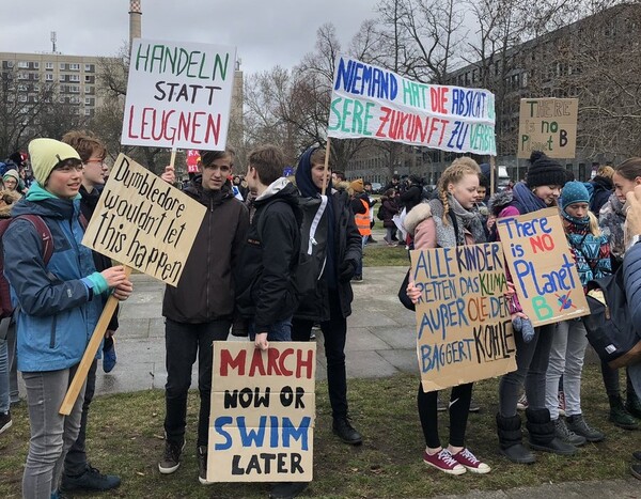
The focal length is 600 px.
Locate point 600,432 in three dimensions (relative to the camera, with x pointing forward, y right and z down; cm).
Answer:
(461, 216, 140)

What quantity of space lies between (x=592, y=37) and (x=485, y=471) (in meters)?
12.5

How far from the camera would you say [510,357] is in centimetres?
405

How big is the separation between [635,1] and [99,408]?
12330 millimetres

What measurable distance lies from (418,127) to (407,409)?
236cm

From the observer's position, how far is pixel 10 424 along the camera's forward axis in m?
4.57

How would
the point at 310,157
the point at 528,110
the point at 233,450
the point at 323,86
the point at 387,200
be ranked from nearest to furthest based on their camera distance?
1. the point at 233,450
2. the point at 310,157
3. the point at 528,110
4. the point at 387,200
5. the point at 323,86

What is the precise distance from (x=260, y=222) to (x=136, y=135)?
106 centimetres

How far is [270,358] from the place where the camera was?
3.61m

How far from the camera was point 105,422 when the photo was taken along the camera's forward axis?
468 cm

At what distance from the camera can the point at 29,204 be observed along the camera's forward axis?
298cm

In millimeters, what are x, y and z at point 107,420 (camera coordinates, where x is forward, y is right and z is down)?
(4719, -1678, 1346)

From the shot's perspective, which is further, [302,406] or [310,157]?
[310,157]

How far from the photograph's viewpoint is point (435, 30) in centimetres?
3656

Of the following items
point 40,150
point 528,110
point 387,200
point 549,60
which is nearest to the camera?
point 40,150

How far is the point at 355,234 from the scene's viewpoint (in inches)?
176

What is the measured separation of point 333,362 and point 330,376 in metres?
0.11

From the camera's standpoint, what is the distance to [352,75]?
480cm

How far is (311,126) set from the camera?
148 feet

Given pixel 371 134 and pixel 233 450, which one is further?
pixel 371 134

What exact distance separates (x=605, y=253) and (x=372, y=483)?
8.05 feet

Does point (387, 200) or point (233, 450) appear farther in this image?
point (387, 200)

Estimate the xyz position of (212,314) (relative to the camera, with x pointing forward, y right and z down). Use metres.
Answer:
(3.67, -0.66, 0.40)
